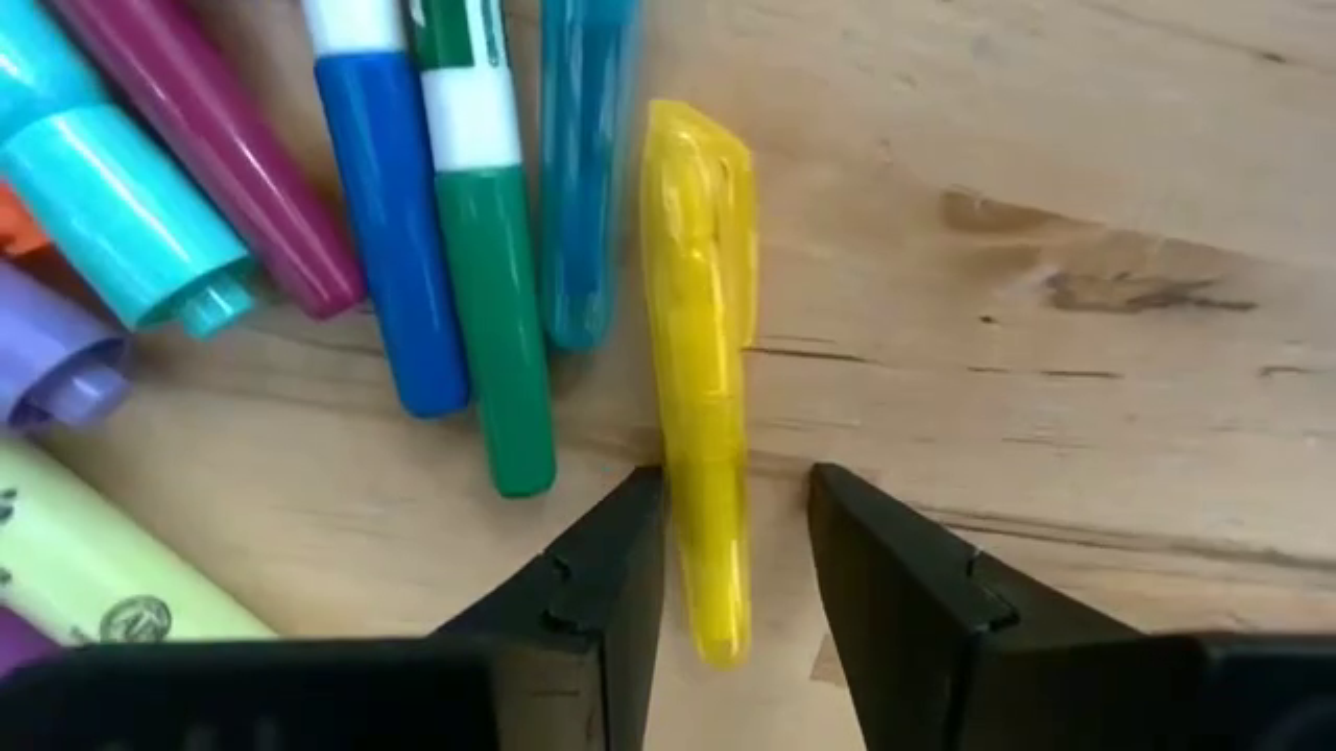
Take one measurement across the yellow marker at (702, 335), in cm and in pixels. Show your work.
Physical size ≈ 8.6 cm
Edge pixels: (694, 109), (715, 666)
Size in pixels = √((715 - 694)² + (666 - 109)²) = 557 px
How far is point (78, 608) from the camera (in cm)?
9.7
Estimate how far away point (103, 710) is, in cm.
3.6
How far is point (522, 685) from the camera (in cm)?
4.1
